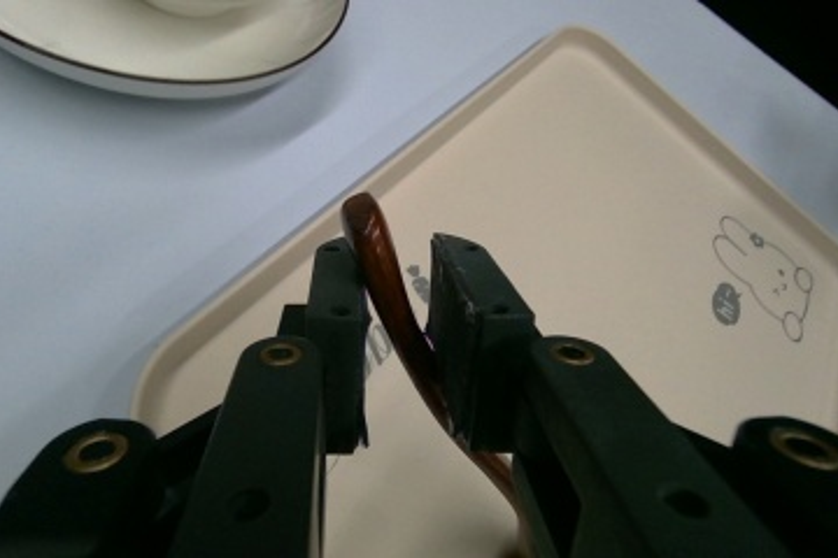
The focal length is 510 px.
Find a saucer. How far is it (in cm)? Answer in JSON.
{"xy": [124, 47], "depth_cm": 20.9}
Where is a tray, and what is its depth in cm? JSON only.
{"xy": [662, 259], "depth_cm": 28.2}
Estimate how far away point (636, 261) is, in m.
0.274
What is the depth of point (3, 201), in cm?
17.5
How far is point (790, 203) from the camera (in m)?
0.335
